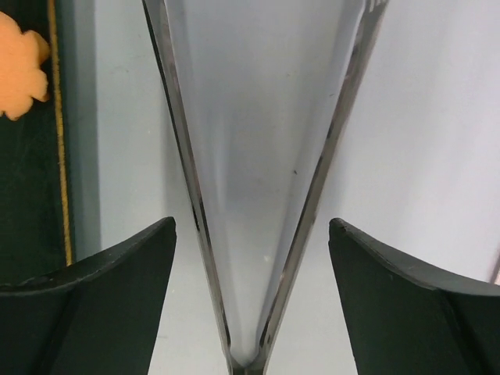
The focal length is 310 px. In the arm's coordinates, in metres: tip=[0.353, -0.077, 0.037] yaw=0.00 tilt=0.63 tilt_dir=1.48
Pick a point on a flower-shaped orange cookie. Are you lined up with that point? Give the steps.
Flower-shaped orange cookie: at (23, 51)
Going straight down, the gripper lands at: (249, 210)
Error right in the picture ≈ -0.093 m
Error up in the picture ≈ 0.078 m
Picture right, in the arm's axes = (cos(yaw), sin(yaw)) = (cos(0.00), sin(0.00)) = (1.000, 0.000)
Picture up, in the arm's axes = (-sin(yaw), cos(yaw)) = (0.000, 1.000)
Move = error right × picture right + error up × picture up = -0.093 × (1.000, 0.000) + 0.078 × (0.000, 1.000) = (-0.093, 0.078) m
New position = tip + move = (0.353, -0.077) + (-0.093, 0.078) = (0.260, 0.001) m
Distance to move = √((-0.093)² + 0.078²) = 0.121 m
Lined up (within 0.02 m)? 0.121 ≥ 0.02, so no
